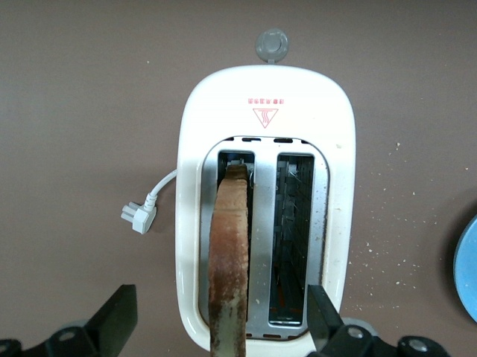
how much left or right till im lined up with the blue plate at x=466, y=252
In cm, please. Answer: Right 28.6 cm
